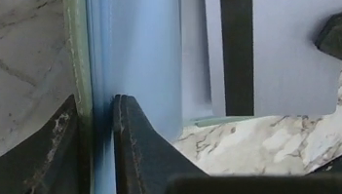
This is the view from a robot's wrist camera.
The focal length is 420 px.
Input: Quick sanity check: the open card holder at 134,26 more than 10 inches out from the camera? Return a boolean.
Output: False
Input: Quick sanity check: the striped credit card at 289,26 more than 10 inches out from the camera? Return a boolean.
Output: False
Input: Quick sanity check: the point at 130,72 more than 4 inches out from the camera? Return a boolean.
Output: True
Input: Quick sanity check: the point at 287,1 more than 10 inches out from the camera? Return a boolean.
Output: False
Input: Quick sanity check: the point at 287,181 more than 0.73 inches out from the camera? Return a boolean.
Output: True
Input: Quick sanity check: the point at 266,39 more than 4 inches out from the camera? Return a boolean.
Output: True
